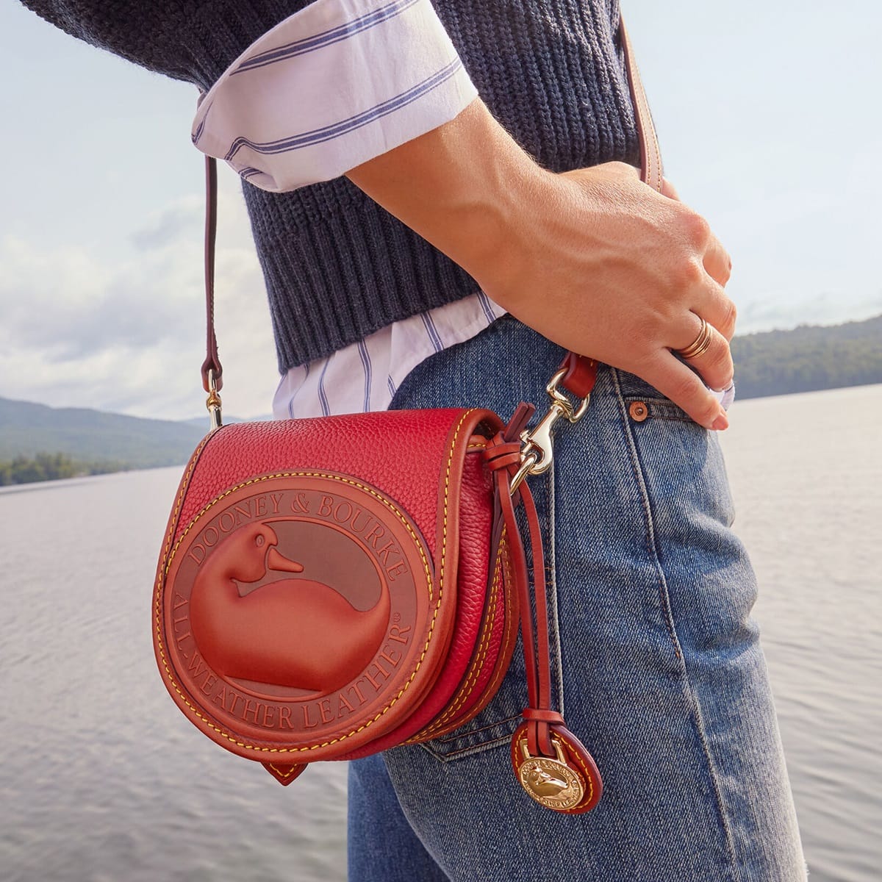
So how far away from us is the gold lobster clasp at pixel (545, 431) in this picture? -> 53.8 cm
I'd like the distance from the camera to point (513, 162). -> 51.4 cm
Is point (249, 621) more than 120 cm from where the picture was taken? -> nope
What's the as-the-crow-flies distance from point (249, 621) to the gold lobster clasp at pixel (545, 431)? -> 15.8 cm
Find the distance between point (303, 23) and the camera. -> 49.2 cm
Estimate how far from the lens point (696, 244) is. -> 55.7 cm
